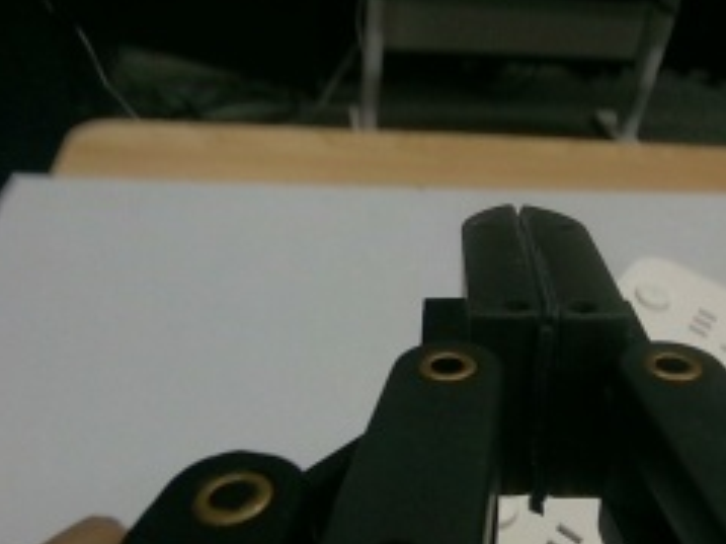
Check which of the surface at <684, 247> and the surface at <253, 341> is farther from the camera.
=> surface at <684, 247>
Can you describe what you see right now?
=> My dark gripper with its jaws closed is over a pale sheet on a light wooden surface, with a white object partly hidden behind the gripper and metal legs in the dim background.
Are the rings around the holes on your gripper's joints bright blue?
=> No, the rings on my gripper's joints are gold-coloured.
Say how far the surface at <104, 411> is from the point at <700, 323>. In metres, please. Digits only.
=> 0.23
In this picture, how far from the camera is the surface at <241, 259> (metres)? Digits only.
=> 0.32
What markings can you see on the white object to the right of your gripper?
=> Short, dark parallel lines
